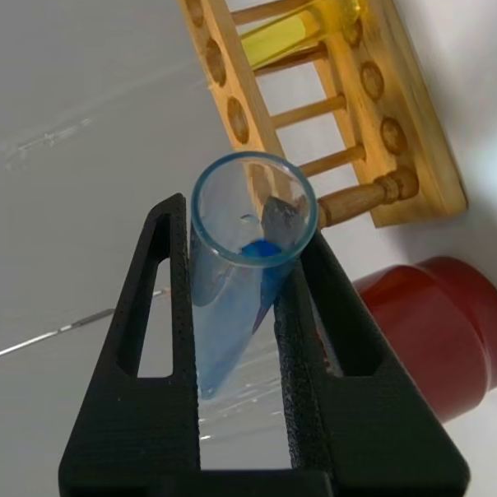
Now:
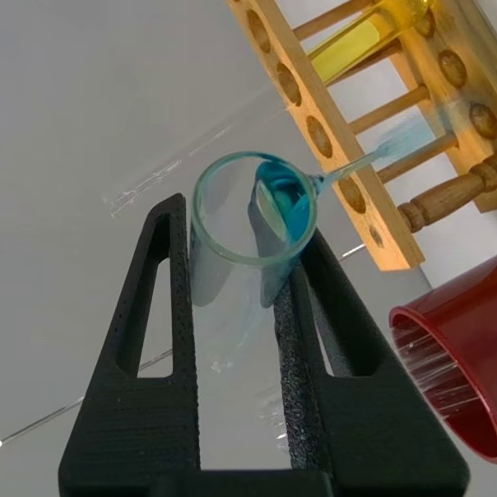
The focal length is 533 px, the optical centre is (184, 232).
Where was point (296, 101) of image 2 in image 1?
[220, 81]
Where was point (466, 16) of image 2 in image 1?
[392, 31]
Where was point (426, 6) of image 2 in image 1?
[357, 14]
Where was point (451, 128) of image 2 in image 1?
[361, 140]
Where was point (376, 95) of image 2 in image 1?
[296, 96]
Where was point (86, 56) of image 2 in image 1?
[6, 7]
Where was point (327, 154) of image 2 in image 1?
[243, 139]
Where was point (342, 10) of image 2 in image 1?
[277, 6]
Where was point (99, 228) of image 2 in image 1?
out of view
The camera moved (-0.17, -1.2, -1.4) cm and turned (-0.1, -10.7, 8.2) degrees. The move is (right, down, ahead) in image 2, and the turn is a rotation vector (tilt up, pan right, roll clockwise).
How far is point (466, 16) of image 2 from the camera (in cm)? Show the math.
In image 1: (392, 31)
Lens distortion: small
Without the rotation = (392, 31) rotated by (0.1, 10.7, -8.2) degrees = (482, -26)
Shift in y = -26 − 16 = -42 px
Pixels from centre = -26 − 232 = -258 px
Depth = (focal length × move down − pixels from centre × move ahead) ÷ shift = (533 × (-1.2) − (-258) × (-1.4)) ÷ (-42) = (-639.6 − 361.2) ÷ (-42) = -1000.8 ÷ (-42) = 23.8 cm
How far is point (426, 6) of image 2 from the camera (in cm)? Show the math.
In image 1: (357, 14)
Lens distortion: small
Without the rotation = (357, 14) rotated by (0.1, 10.7, -8.2) degrees = (438, -36)
Shift in y = -36 − 6 = -42 px
Pixels from centre = -36 − 232 = -268 px
Depth = (focal length × move down − pixels from centre × move ahead) ÷ shift = (533 × (-1.2) − (-268) × (-1.4)) ÷ (-42) = (-639.6 − 375.2) ÷ (-42) = -1014.8 ÷ (-42) = 24.2 cm
